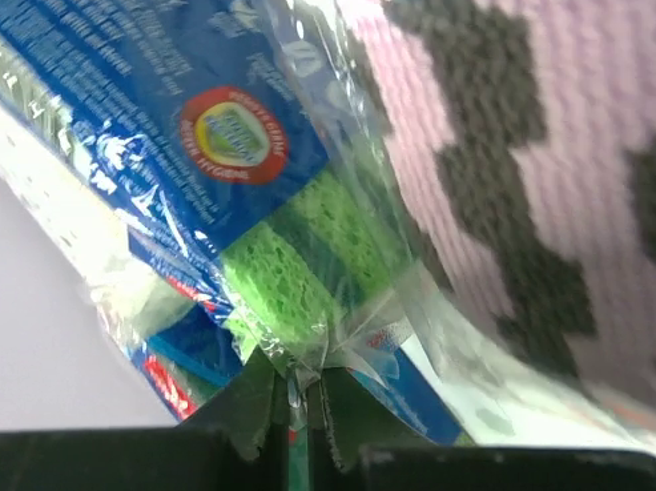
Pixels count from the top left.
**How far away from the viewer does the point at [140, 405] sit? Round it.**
71 cm

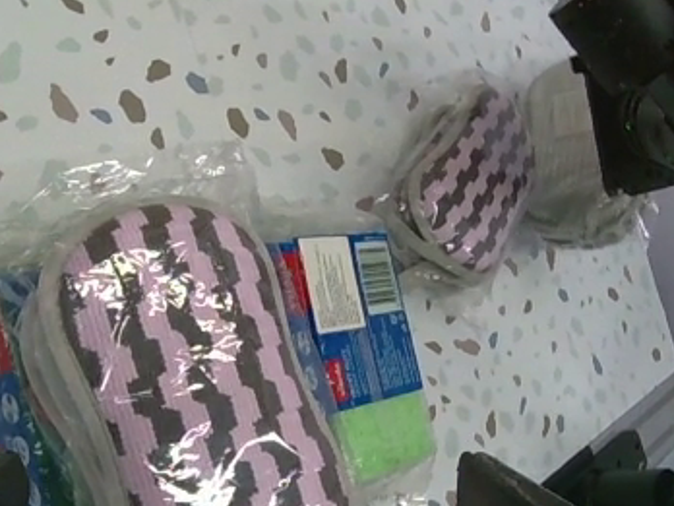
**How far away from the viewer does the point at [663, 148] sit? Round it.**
40 cm

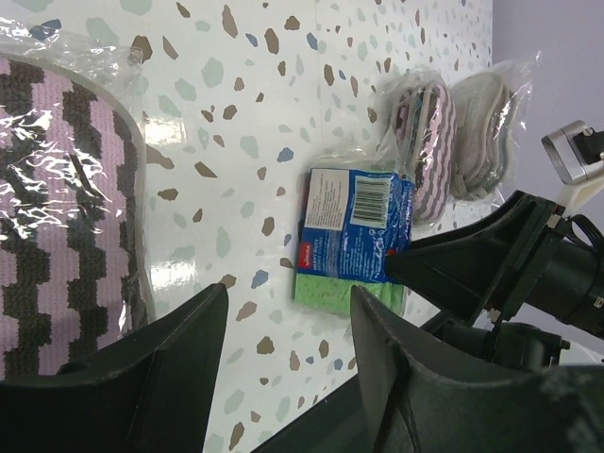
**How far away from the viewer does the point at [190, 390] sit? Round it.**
10 cm

